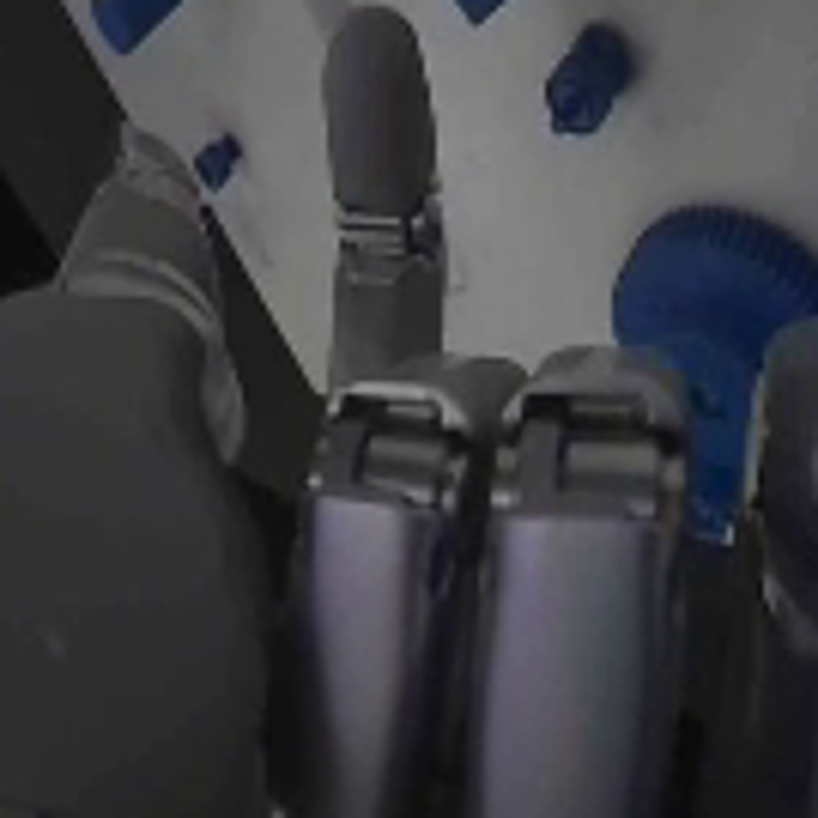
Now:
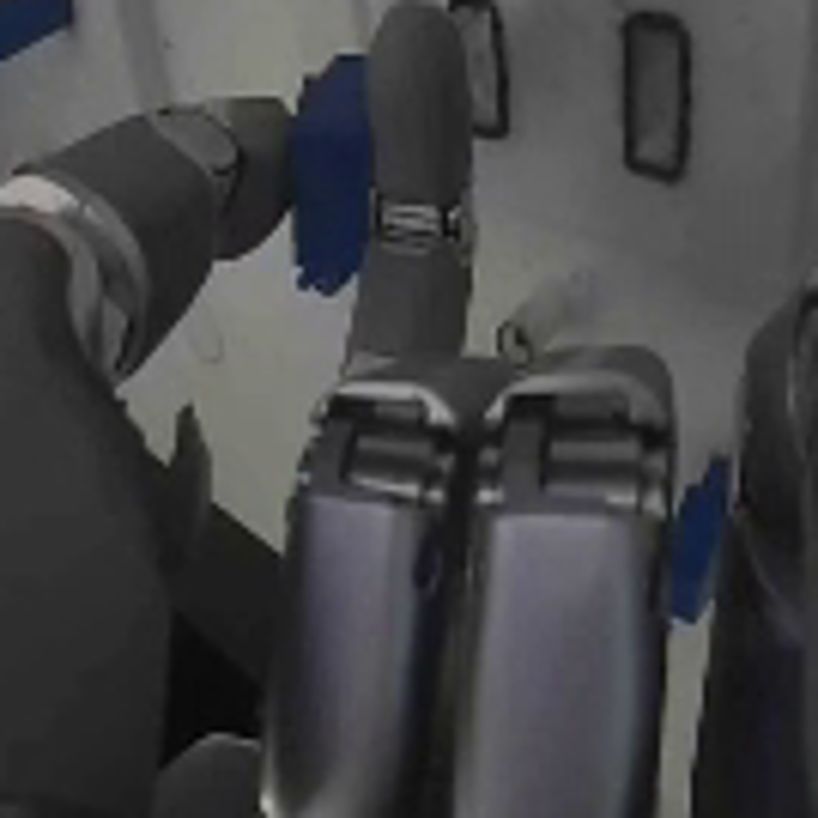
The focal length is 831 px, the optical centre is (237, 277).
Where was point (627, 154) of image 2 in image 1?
out of view
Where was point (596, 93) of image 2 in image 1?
out of view
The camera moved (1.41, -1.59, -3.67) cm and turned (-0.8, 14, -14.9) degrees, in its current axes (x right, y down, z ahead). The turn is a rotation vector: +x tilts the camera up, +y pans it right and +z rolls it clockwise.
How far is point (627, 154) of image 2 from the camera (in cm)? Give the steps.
Same point in image 1: out of view, so can't triangulate
Depth by eye: about 13.7 cm
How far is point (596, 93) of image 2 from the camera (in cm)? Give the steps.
Same point in image 1: out of view, so can't triangulate
Depth by eye: about 13.7 cm
